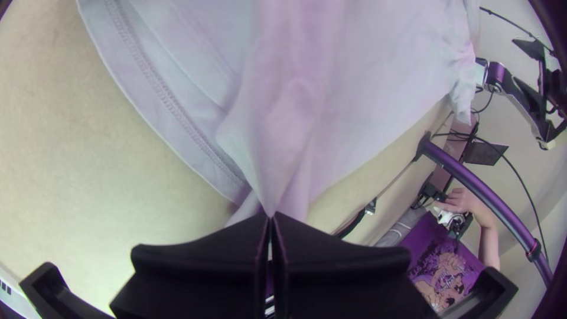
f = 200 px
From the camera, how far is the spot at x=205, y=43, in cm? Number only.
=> 8.0
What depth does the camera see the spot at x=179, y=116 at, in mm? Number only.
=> 94
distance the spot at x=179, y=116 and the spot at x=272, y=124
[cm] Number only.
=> 5.4
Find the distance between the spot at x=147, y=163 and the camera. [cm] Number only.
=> 9.8
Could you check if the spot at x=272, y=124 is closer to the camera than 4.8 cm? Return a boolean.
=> False
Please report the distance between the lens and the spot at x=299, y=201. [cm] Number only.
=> 15.7
